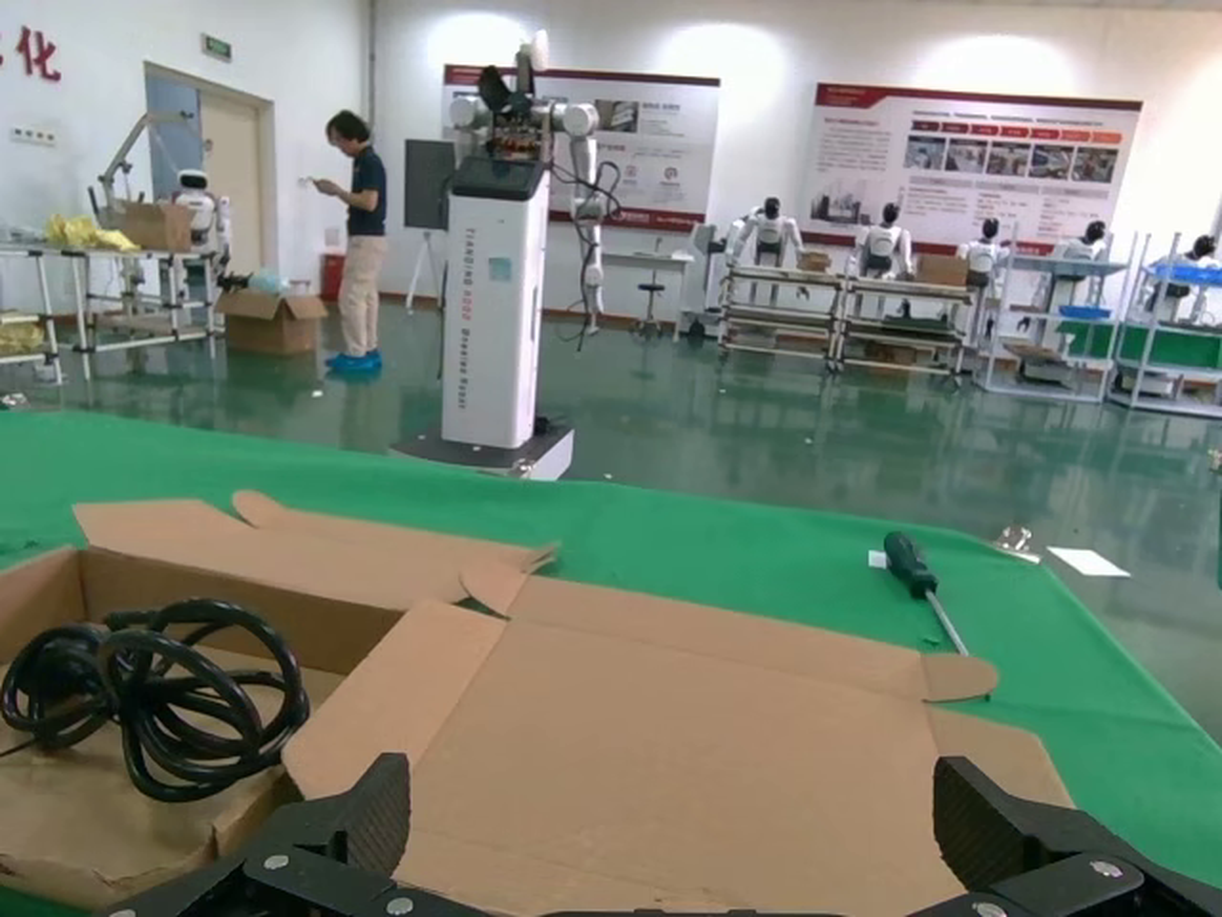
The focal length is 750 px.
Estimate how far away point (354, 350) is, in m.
5.108
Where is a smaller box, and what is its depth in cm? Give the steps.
Location: (940, 268)
Opposite edges: (919, 267), (967, 273)
Span in pixels = √((967 - 919)² + (273 - 267)²) = 48 px
Real span ≈ 36.2 cm
Distance = focal length · real span / span in pixels = 750 · 36.2 / 48 = 565.6 cm
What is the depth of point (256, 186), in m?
6.158
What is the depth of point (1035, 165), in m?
5.960
